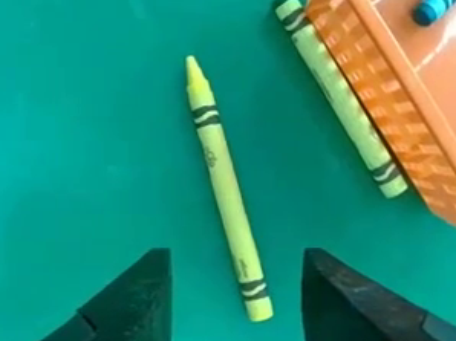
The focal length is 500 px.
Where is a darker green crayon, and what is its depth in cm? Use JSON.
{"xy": [338, 95], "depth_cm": 17.0}
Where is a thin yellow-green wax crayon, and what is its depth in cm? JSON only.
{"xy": [225, 208], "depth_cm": 16.8}
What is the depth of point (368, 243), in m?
0.178
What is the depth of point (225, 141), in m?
0.168
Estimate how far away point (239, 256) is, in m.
0.168
